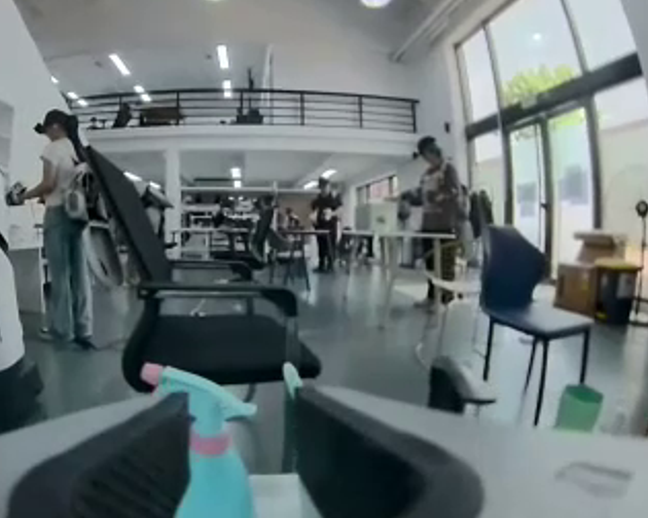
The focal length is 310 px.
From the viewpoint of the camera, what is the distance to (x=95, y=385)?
1.125 m

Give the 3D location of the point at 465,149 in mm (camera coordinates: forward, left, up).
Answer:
(5350, -2560, 1862)

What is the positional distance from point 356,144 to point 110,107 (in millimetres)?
5153

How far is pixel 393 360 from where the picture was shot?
185.0cm

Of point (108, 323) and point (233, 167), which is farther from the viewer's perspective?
point (233, 167)

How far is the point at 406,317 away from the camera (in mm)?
2751

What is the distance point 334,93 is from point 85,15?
5259 millimetres

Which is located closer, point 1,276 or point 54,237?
point 1,276

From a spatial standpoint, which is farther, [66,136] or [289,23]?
[289,23]

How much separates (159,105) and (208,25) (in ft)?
6.145

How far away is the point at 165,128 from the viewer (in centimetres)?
457.9

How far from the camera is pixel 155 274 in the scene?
0.636 meters

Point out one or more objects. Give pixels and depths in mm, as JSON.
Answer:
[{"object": "spray bottle", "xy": [212, 492], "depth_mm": 214}]

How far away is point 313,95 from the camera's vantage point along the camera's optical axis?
18.182 feet

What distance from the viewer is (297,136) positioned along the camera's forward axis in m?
5.289

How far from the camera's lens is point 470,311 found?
116.31 inches

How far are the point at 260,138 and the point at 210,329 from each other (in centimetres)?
488.0

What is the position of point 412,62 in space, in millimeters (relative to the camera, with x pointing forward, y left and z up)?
(5940, -2036, 3984)
